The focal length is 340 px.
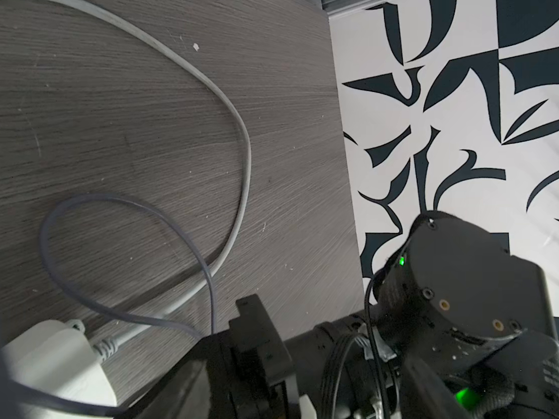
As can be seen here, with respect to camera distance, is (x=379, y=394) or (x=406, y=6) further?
(x=406, y=6)

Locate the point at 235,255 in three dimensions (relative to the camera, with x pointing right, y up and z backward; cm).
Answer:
(-4.8, -4.8, -39.0)

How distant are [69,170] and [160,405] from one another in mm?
207

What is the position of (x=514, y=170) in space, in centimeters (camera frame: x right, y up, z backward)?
(45.3, 7.1, -61.9)

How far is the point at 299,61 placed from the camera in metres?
0.544

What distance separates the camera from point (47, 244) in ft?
0.742

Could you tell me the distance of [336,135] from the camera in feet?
2.193

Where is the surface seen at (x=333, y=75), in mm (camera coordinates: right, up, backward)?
(113, 256, -668)

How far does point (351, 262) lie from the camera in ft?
2.332

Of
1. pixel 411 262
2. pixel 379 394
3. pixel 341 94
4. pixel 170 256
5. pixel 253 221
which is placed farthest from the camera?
pixel 341 94

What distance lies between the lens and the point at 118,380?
26.7 cm

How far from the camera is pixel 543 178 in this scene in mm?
599

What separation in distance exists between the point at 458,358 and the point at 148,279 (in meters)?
0.237

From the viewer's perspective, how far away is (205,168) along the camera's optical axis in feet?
1.158

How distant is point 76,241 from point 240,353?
15.4 cm

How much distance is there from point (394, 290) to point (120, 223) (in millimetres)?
213

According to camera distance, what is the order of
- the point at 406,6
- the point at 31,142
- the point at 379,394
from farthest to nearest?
the point at 406,6, the point at 31,142, the point at 379,394

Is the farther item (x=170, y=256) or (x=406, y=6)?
(x=406, y=6)

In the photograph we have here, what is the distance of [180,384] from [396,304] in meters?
0.105

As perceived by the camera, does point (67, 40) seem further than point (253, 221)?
No

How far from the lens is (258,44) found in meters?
0.446

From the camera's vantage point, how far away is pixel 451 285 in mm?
138

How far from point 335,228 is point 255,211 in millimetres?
256
